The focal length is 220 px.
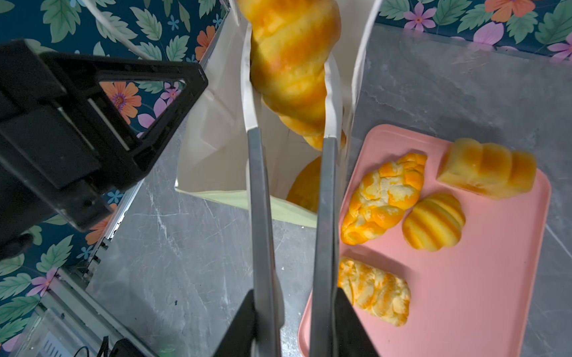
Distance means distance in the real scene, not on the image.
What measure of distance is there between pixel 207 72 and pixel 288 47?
0.08m

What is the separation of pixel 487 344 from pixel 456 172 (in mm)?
221

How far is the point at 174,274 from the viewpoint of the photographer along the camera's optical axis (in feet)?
1.45

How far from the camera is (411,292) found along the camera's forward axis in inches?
13.15

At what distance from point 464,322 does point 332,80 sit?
1.229ft

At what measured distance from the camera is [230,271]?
414 millimetres

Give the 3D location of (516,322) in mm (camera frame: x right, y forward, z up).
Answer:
(310, 293, -182)

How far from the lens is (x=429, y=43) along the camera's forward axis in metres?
0.41

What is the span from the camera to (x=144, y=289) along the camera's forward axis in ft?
1.48

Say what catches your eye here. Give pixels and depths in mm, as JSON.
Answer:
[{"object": "flaky oval pastry", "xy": [385, 200], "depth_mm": 341}, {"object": "bag", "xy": [208, 144], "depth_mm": 182}, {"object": "long braided loaf", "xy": [291, 21], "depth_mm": 128}, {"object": "flaky rectangular pastry", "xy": [374, 290], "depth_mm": 311}, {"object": "pink tray", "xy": [460, 307], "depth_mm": 314}, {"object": "round roll", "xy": [433, 221], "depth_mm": 314}]

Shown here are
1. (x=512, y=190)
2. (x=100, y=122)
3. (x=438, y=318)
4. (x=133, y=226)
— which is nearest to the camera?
(x=100, y=122)

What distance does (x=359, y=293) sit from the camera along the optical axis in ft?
1.03

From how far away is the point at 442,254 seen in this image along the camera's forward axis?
1.096 ft

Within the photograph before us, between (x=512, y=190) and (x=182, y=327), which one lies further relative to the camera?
(x=182, y=327)

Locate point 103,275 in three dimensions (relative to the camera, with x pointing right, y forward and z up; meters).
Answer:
(-0.372, 0.480, -0.187)

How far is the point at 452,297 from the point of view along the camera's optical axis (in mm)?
320

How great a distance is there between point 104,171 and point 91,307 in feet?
1.73

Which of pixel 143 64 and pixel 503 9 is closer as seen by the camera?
pixel 143 64
